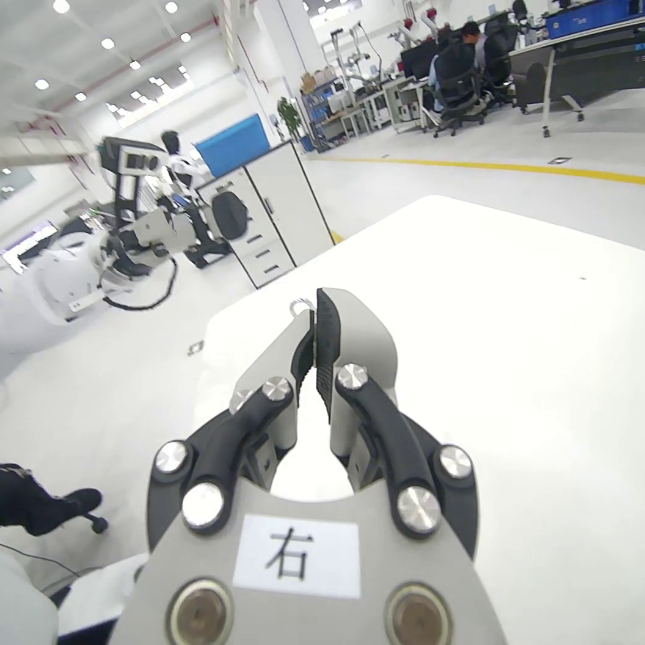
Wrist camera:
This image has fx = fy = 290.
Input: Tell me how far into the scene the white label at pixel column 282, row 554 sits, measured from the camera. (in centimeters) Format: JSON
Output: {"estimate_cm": 5}
